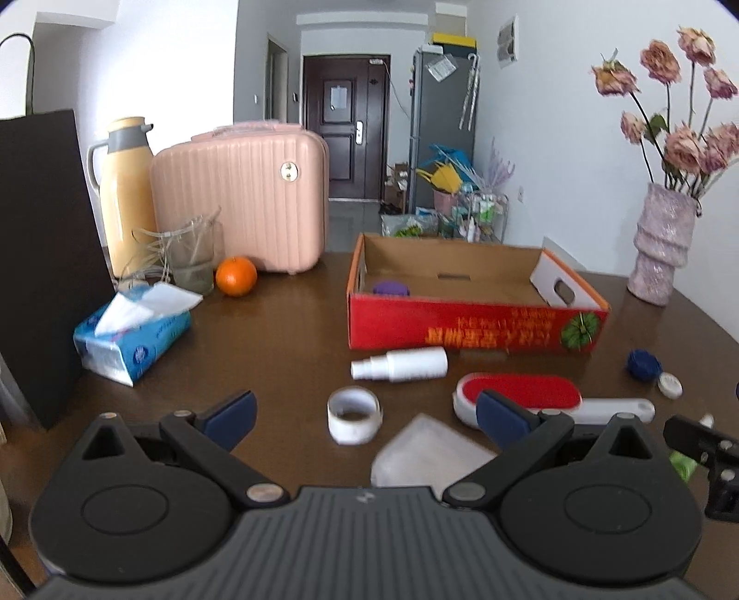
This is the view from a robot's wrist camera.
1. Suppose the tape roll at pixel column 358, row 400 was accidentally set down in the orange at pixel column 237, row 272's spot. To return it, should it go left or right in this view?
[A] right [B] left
[A] right
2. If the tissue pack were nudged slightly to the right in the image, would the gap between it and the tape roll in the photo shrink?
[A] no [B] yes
[B] yes
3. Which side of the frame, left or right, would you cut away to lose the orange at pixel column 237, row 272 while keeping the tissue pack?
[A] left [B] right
[B] right
